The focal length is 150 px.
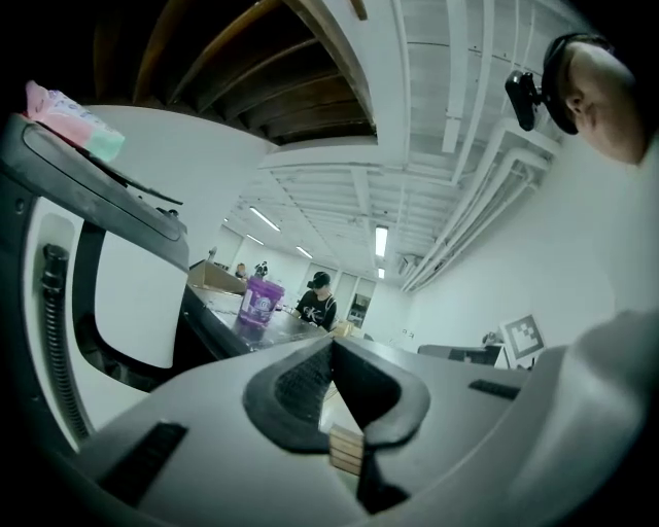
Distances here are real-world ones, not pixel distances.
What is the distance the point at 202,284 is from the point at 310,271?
173.11 inches

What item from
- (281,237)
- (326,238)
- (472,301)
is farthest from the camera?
(281,237)

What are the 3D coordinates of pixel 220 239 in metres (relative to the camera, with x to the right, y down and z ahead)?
(-3.795, -0.783, 4.693)

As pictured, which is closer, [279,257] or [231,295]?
[231,295]

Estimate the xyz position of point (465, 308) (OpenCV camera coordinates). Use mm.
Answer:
(1778, 612, 1603)

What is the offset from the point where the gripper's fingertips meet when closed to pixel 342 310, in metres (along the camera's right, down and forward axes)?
(0.369, 1.472, 4.607)

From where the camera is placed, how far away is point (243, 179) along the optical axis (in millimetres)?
1459

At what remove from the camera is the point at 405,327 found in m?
4.076

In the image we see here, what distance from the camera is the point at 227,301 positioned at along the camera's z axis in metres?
0.625

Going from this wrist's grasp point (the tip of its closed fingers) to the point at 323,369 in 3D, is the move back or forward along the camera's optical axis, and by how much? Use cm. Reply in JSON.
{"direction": "back", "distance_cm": 1.9}

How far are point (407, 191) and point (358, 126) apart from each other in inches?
40.28

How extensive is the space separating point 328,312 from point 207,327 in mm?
1235

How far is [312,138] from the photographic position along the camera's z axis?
57.49 inches

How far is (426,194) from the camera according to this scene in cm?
166.5

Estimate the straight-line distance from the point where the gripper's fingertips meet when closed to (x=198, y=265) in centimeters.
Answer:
127.1

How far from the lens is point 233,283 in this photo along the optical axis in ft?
4.105

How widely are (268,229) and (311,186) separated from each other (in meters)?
2.773

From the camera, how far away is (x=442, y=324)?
6.932 feet

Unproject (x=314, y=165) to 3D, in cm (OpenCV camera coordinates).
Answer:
(-18.3, -112.6, 162.5)

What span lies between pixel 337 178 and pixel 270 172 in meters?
1.211

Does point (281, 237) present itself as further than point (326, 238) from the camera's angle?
Yes

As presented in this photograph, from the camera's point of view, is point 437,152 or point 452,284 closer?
point 437,152

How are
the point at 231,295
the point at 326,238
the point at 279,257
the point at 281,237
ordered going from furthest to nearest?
the point at 279,257, the point at 281,237, the point at 326,238, the point at 231,295

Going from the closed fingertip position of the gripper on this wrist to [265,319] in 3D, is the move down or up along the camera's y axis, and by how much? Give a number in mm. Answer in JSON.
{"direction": "down", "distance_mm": 177}

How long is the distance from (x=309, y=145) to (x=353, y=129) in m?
0.501

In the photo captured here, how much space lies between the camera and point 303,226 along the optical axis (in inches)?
154.41

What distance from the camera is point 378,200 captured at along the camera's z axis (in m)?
2.171
